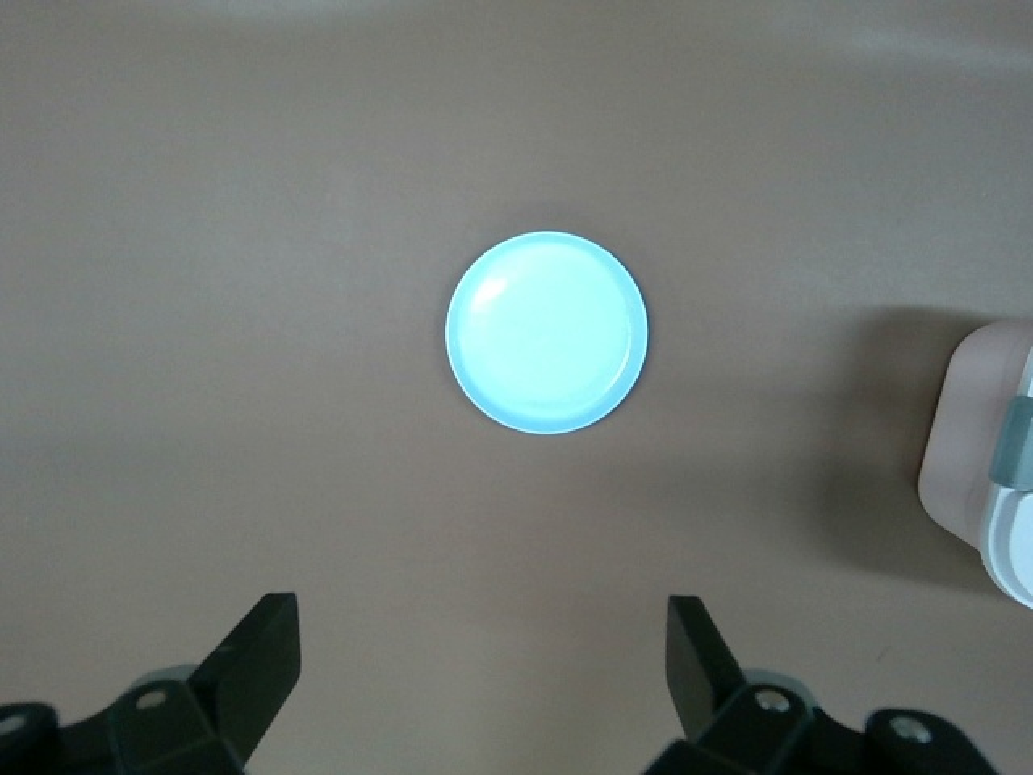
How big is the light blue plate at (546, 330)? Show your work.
Physical size ≈ 18.5 cm
Opposite edges: (546, 233), (546, 433)
Size in pixels = 433 - 233 = 200 px
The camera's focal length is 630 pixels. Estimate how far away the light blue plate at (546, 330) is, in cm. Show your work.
Distance from the camera = focal length · physical size / size in pixels = 630 · 18.5 / 200 = 58.3 cm
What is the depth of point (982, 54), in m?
0.546
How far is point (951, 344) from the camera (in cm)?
57.5
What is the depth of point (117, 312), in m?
0.617
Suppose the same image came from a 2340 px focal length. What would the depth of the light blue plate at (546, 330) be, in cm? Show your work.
Distance from the camera = focal length · physical size / size in pixels = 2340 · 18.5 / 200 = 216.4 cm
